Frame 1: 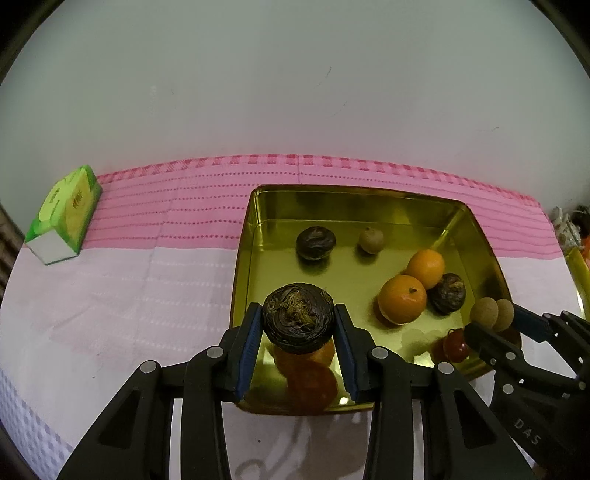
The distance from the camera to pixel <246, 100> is 9.2 inches.
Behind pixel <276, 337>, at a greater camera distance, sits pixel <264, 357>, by 2.1 inches.
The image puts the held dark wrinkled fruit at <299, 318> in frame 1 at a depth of 4.1 inches.
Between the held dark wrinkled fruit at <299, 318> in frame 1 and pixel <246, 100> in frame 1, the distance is 10.3 inches.
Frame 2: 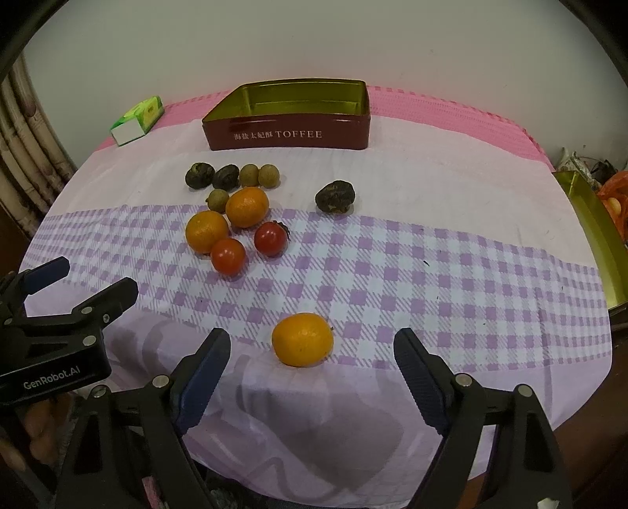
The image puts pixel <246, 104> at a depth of 15.5 inches.
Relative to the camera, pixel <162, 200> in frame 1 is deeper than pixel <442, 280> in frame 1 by 2.8 inches.
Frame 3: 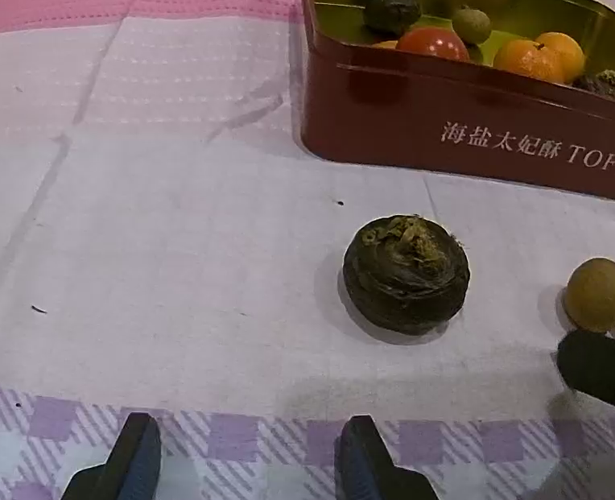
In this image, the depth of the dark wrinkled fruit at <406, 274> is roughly 5.3 inches.
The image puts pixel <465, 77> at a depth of 6.6 inches.
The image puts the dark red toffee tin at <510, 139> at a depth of 7.4 inches.
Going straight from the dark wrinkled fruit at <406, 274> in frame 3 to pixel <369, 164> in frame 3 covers 3.0 inches.
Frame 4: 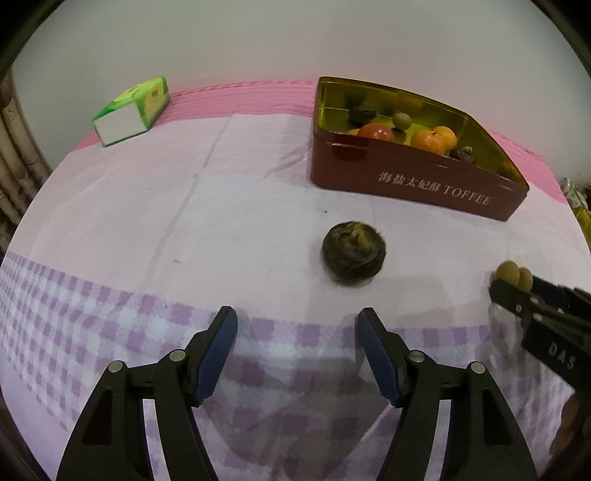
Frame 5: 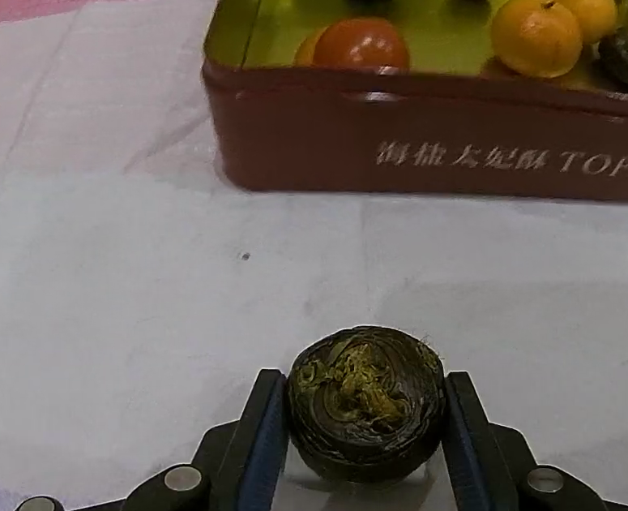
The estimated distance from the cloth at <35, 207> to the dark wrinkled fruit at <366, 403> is 5.6 inches.
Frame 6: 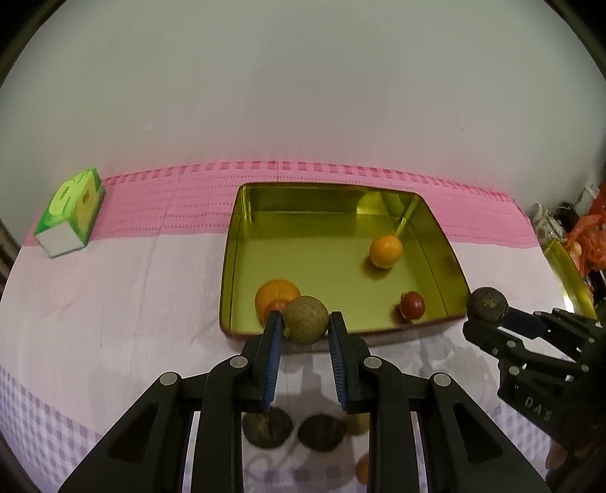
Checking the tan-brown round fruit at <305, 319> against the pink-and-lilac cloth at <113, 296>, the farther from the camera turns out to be the pink-and-lilac cloth.
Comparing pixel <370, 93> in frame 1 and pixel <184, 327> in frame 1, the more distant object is pixel <370, 93> in frame 1.
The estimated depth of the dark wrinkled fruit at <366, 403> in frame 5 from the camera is 4.1 inches.
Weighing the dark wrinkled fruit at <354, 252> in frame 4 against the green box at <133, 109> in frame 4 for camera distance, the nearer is the dark wrinkled fruit.
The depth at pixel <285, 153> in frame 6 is 13.8 inches.
